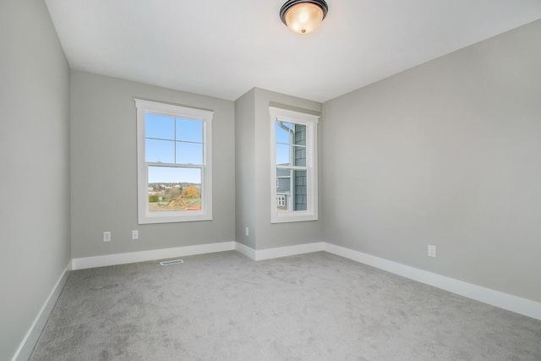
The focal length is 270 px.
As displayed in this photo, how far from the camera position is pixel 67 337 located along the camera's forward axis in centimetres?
188

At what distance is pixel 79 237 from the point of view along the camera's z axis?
3336 mm

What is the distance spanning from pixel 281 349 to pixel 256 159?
2594mm

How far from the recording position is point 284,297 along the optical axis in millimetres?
2588

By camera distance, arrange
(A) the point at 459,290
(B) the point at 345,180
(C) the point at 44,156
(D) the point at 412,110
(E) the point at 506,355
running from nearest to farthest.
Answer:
(E) the point at 506,355 → (C) the point at 44,156 → (A) the point at 459,290 → (D) the point at 412,110 → (B) the point at 345,180

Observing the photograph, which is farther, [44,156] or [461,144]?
[461,144]

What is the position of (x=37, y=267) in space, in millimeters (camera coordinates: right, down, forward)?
(-1659, 620, 1927)

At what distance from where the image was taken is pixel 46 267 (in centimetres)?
215

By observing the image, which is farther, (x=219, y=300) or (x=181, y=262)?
(x=181, y=262)

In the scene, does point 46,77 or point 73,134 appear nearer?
point 46,77

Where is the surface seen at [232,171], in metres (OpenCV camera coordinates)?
(-0.62, -0.15, 4.46)

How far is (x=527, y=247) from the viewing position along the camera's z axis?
229 centimetres

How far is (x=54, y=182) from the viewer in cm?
250

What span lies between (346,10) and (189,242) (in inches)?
137

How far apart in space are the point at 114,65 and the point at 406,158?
11.9 feet

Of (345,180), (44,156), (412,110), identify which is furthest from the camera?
(345,180)

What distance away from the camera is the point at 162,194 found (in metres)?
3.96

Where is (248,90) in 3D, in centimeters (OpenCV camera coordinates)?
(-32, -134, 401)

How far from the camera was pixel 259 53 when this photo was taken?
9.59 feet

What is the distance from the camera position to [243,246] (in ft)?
13.6

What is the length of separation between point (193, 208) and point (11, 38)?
118 inches

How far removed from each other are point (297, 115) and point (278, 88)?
0.56m

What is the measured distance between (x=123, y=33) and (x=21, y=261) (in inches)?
81.6
